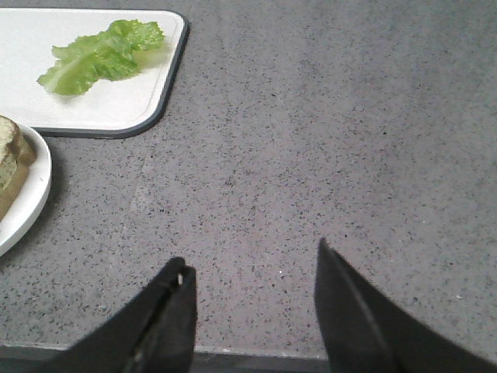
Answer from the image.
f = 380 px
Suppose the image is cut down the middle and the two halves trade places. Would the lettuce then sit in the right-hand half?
yes
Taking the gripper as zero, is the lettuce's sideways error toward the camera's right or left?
left
